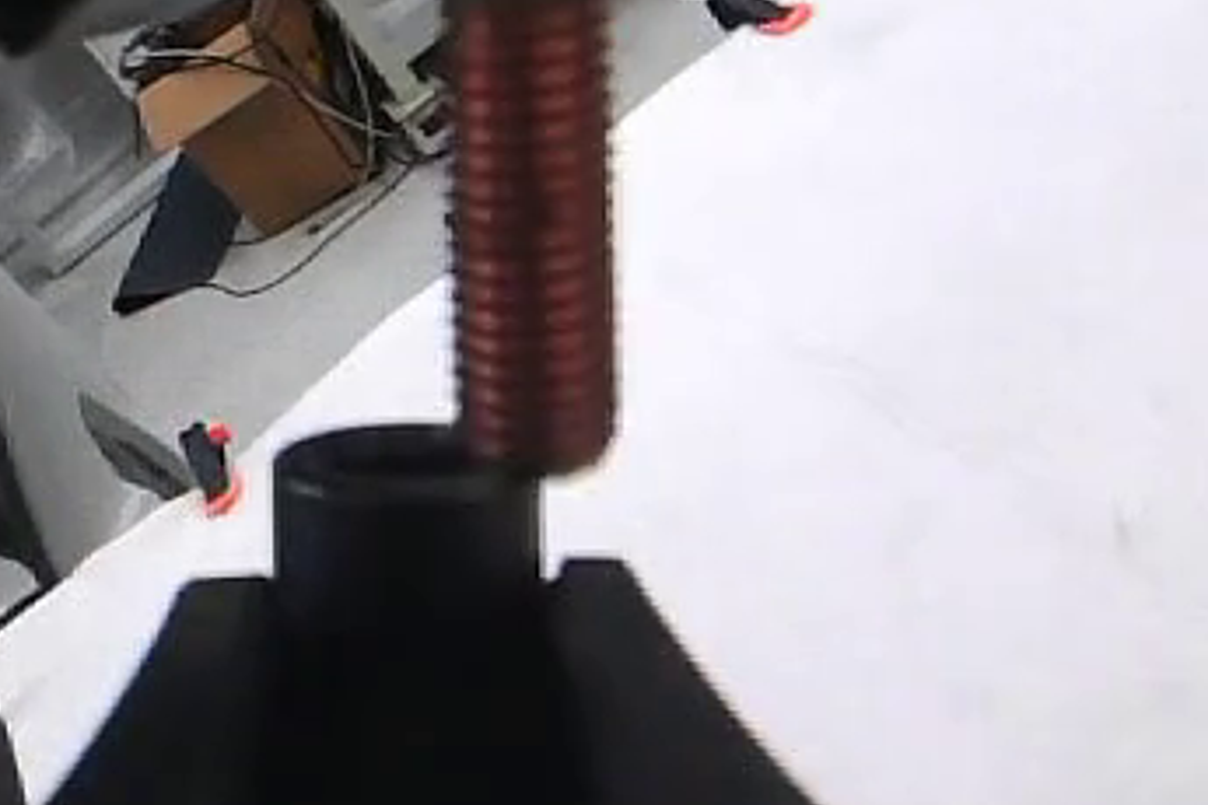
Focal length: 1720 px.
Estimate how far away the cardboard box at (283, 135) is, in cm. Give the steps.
True span ≈ 23.4 cm
Edges: (205, 45), (336, 196)
Apparent span = √((336 − 205)² + (196 − 45)²) = 200 px
Depth = focal length × true span / apparent span = 1720 × 23.4 / 200 = 201.2 cm
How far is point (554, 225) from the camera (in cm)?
10.0
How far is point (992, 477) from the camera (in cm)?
45.7
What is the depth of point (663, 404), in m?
0.557
